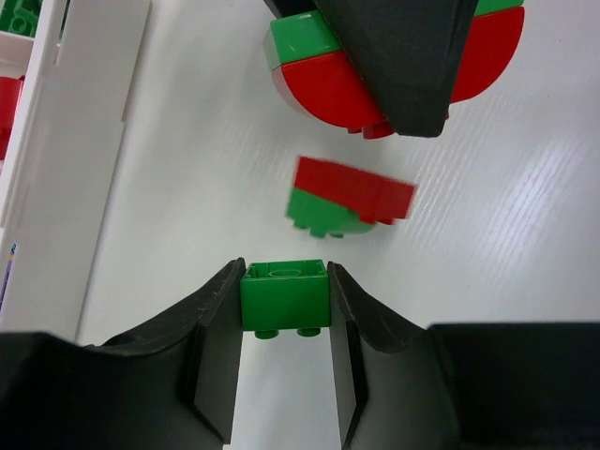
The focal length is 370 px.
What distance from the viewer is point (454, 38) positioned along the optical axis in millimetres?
81

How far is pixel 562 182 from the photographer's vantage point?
0.246 meters

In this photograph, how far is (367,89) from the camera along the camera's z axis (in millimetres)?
87

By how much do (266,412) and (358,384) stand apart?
225 millimetres

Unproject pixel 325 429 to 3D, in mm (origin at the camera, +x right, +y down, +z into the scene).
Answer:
(16, 148, 263)

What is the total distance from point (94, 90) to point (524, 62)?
292 millimetres

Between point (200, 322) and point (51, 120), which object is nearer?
point (200, 322)

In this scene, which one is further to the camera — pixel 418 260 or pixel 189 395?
pixel 418 260

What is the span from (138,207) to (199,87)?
0.338 feet

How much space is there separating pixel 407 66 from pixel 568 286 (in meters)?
0.238

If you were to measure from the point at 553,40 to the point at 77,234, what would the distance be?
35.8 cm

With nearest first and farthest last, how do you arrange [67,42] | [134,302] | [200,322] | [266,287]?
[200,322] → [266,287] → [67,42] → [134,302]

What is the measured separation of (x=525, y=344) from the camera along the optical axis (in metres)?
0.033

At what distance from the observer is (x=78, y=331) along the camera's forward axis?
287 millimetres

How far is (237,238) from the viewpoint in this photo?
272 mm

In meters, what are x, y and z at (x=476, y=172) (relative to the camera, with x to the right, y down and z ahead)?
(0.120, -0.036, 0.253)

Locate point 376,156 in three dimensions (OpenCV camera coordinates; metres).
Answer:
(0.052, -0.049, 0.261)

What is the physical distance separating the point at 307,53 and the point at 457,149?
0.201m

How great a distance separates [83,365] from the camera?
0.143 ft

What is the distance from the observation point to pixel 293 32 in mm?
83

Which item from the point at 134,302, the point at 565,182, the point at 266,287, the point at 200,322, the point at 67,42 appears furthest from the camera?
the point at 134,302

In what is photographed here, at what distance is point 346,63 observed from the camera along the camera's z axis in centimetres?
8.6

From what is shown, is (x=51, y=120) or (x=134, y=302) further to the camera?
(x=134, y=302)
